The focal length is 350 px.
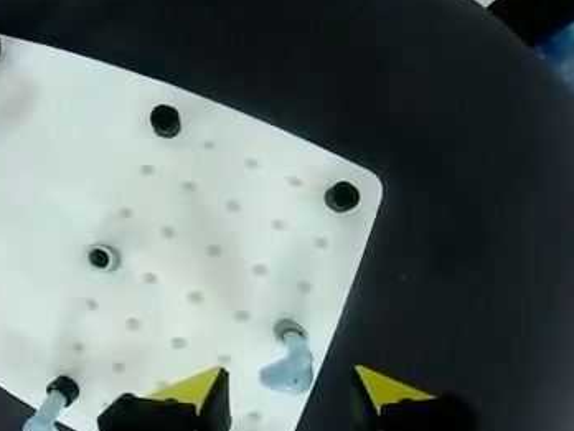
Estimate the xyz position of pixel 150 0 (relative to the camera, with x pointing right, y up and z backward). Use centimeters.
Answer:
(-7.4, 11.8, -15.4)

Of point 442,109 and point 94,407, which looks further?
point 442,109

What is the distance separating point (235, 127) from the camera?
147mm

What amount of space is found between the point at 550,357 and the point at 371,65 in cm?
22.6

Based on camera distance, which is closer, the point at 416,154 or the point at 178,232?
the point at 178,232

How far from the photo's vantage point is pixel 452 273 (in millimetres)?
166

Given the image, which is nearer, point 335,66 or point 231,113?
point 231,113

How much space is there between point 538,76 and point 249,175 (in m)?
0.25

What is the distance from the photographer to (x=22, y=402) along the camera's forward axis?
0.360ft

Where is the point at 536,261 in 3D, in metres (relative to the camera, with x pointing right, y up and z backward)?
(0.162, -0.026, -0.183)

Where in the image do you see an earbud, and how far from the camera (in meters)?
[294, 355], 0.115 meters

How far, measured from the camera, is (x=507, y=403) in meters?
0.16

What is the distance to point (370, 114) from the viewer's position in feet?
0.55

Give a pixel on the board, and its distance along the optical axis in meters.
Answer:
[126,175], 0.134 meters

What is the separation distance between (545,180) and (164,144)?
238 millimetres

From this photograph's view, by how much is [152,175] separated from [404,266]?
0.399ft

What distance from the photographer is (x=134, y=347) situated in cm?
12.5

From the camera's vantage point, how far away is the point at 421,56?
18.3 centimetres

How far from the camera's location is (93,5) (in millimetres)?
146
